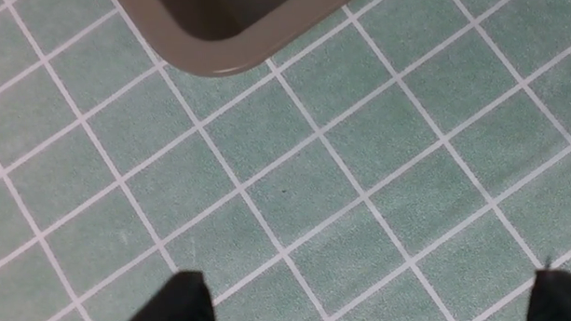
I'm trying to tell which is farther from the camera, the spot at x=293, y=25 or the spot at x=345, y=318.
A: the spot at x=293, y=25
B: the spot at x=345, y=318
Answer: B
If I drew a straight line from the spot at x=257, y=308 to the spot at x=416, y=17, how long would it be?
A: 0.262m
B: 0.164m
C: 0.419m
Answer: B
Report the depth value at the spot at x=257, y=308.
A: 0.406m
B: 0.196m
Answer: A
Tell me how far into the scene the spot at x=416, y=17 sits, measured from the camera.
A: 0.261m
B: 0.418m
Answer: B
